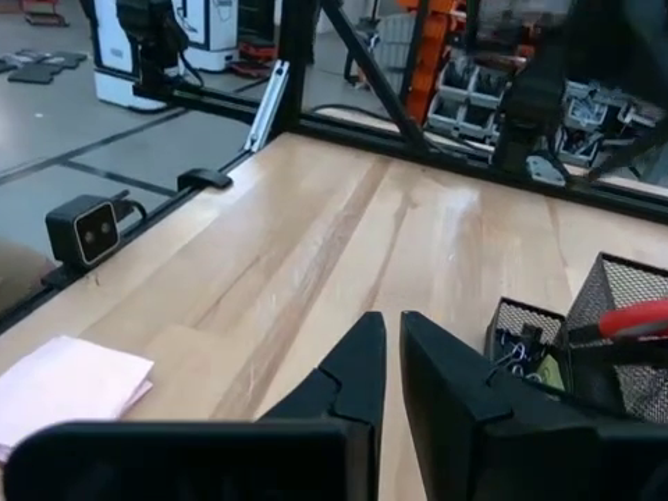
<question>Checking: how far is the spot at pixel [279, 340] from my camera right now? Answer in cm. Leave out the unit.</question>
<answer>34.3</answer>
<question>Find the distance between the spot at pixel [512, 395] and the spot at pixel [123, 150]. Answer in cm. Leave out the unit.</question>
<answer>273.3</answer>
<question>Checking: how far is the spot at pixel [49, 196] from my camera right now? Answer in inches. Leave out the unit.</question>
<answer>77.9</answer>
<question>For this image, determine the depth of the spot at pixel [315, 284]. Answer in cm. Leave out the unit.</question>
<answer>40.6</answer>
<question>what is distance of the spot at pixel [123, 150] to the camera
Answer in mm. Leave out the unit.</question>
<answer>2470</answer>
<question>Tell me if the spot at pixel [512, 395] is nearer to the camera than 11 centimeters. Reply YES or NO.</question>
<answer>YES</answer>
